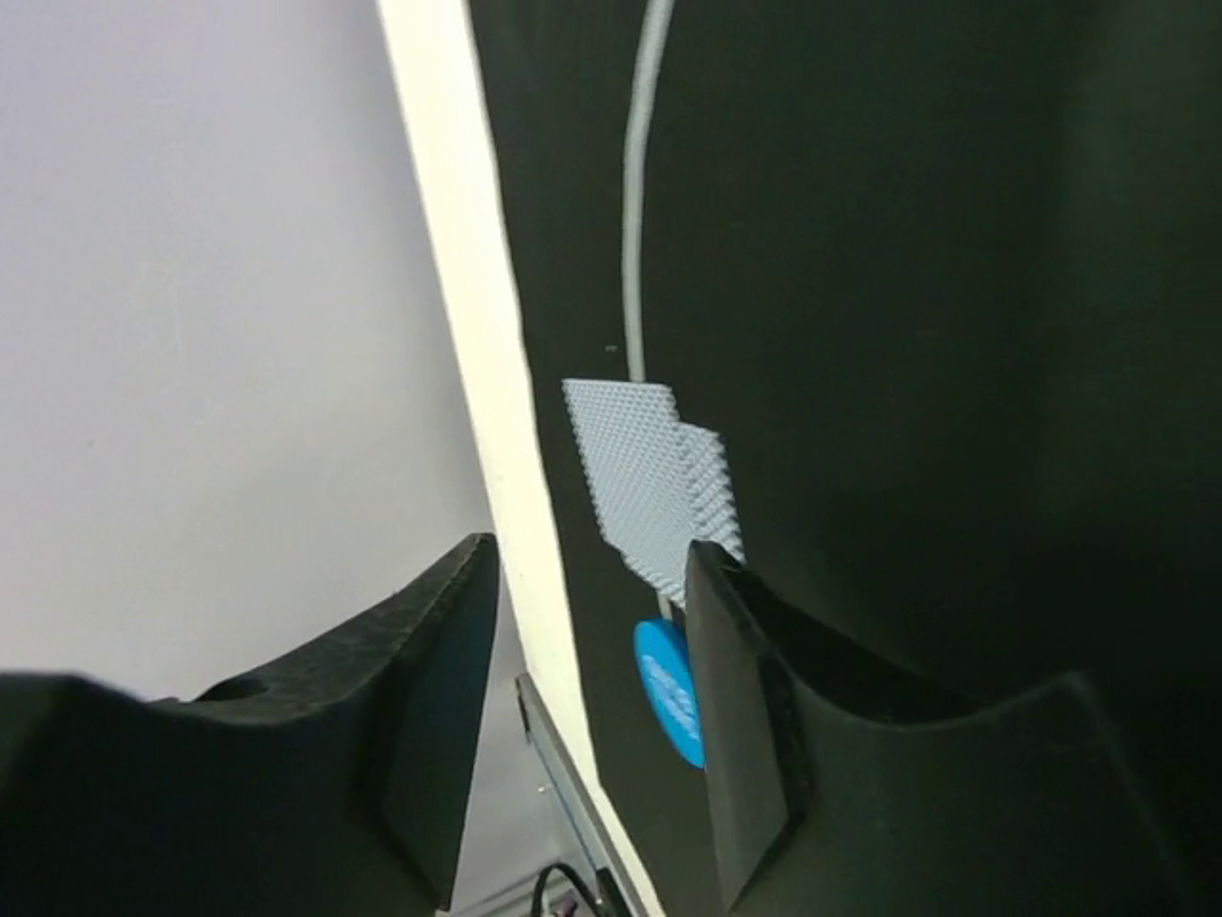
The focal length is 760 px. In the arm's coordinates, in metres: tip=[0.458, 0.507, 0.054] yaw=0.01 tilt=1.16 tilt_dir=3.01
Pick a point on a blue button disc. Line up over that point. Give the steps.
Blue button disc: pixel (659, 644)
Spot straight below the gripper: (760, 495)
Error right in the picture ≈ -0.031 m
Error up in the picture ≈ -0.097 m
Picture right, in the arm's axes = (cos(yaw), sin(yaw)) = (cos(0.01), sin(0.01)) = (1.000, 0.010)
Picture up, in the arm's axes = (-sin(yaw), cos(yaw)) = (-0.010, 1.000)
Move = error right × picture right + error up × picture up = -0.031 × (1.000, 0.010) + (-0.097) × (-0.010, 1.000) = (-0.030, -0.097) m
Target = tip + move = (0.458, 0.507) + (-0.030, -0.097) = (0.428, 0.410) m
Length of the move = √((-0.030)² + (-0.097)²) = 0.102 m
Lined up before the move (within 0.02 m)? 0.102 ≥ 0.02, so no
